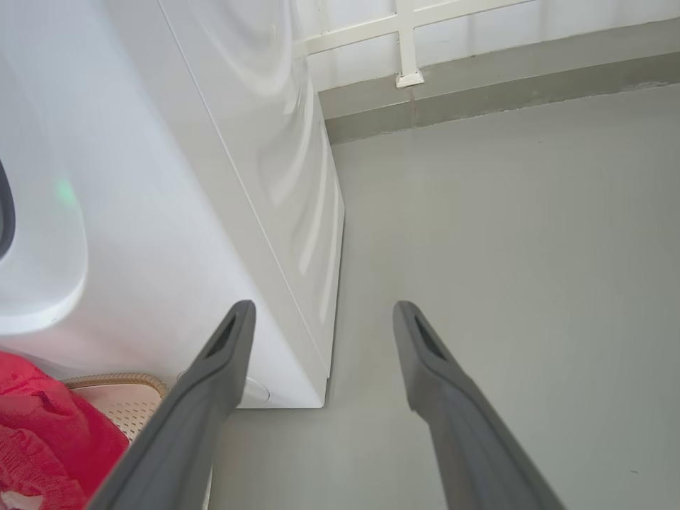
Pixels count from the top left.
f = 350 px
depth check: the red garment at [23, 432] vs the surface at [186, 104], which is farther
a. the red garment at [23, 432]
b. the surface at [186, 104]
a. the red garment at [23, 432]
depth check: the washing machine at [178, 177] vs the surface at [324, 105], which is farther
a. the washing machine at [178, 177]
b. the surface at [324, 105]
b. the surface at [324, 105]
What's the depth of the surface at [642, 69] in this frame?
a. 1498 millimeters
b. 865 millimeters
b. 865 millimeters
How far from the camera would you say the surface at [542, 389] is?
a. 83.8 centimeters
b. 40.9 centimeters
b. 40.9 centimeters
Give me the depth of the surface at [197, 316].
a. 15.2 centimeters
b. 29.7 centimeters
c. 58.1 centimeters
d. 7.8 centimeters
b. 29.7 centimeters
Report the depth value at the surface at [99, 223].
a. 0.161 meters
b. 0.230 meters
b. 0.230 meters
